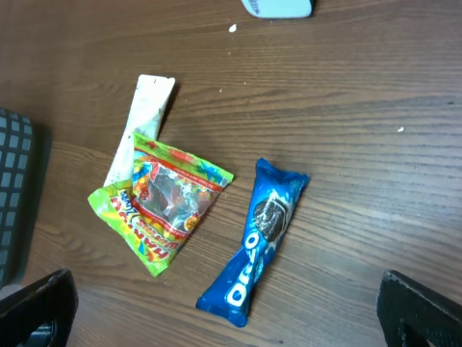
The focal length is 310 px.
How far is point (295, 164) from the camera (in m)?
0.36
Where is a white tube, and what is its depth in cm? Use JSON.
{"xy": [154, 87], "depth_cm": 47.7}
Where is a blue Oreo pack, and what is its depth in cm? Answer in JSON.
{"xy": [224, 299], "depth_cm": 33.6}
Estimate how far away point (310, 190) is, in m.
0.35
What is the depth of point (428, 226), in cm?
28.6
